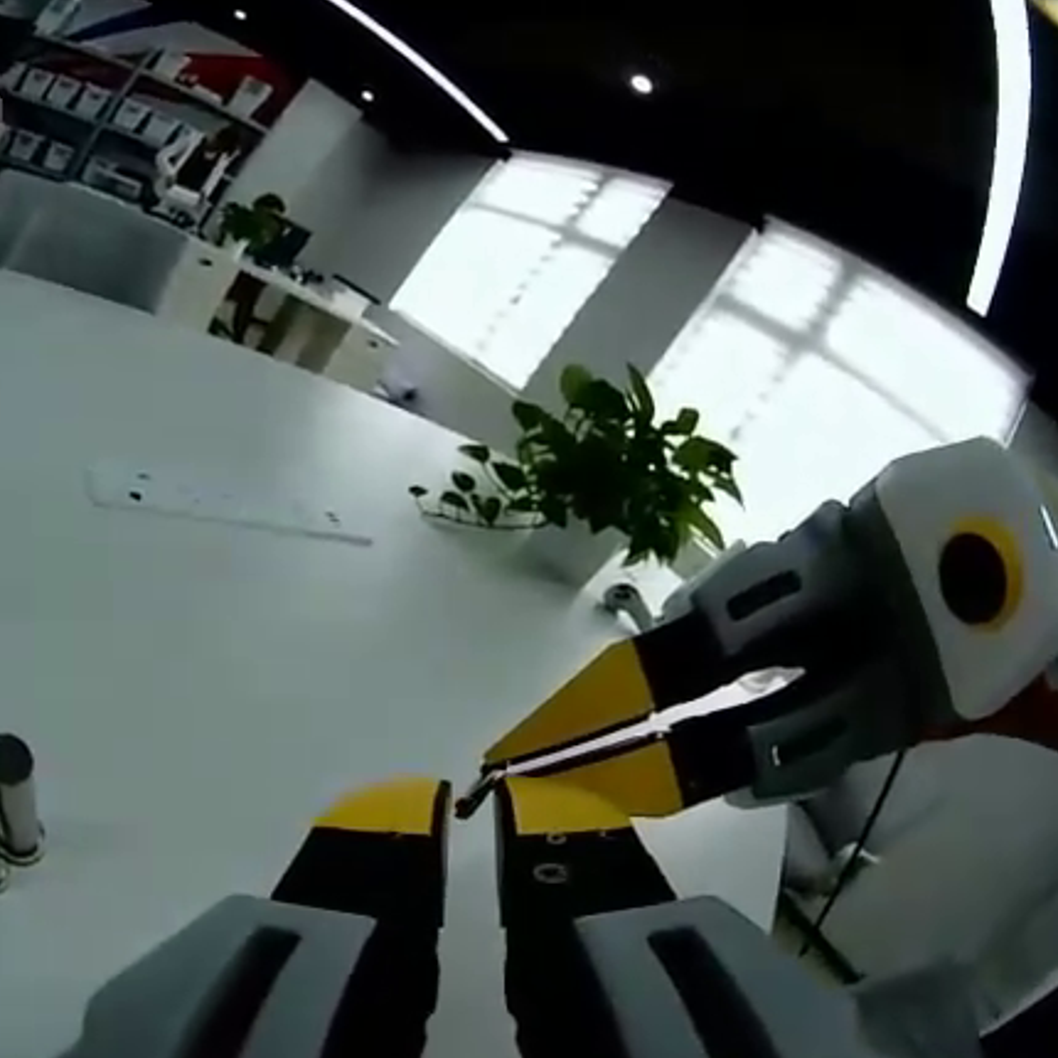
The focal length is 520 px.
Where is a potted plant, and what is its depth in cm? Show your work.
Pixel: (606, 478)
Endpoints: (514, 406), (641, 559)
Apparent size = sqrt((641 - 514)^2 + (559 - 406)^2) = 199 px
Real size ≈ 31.8 cm
Distance = focal length * real size / apparent size = 520 * 31.8 / 199 = 83.1 cm
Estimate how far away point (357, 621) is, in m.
0.41
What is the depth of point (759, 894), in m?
0.39
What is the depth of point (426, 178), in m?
4.02
